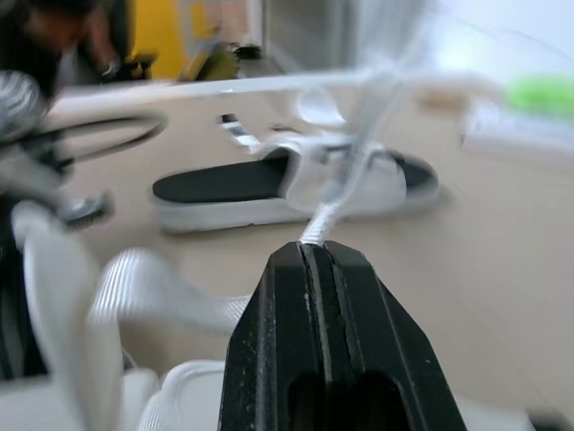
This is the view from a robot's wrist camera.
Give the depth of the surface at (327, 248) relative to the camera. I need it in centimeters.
Close to 8.3 centimeters.

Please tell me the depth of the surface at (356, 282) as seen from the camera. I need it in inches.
The camera is 2.8 inches from the surface at (356, 282).

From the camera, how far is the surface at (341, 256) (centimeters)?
The surface at (341, 256) sits about 7.9 centimeters away.

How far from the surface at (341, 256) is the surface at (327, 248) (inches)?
Close to 0.2 inches.

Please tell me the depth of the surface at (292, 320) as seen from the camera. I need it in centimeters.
That's 6.2 centimeters.

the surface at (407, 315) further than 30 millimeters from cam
Yes

